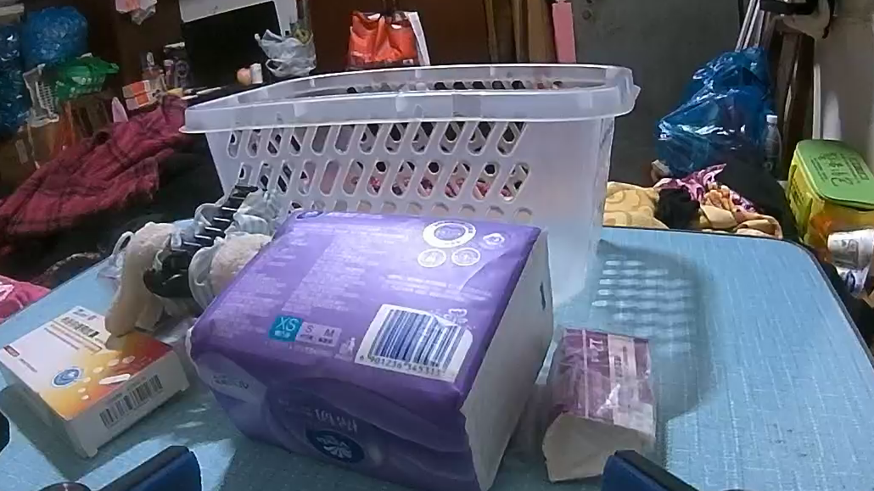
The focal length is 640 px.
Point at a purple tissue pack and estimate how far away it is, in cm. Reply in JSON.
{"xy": [384, 348], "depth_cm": 21.2}
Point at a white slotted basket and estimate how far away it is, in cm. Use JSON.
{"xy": [517, 142], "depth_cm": 32.4}
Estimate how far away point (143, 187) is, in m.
1.35
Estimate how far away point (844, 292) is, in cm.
91.5
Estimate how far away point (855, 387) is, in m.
0.26
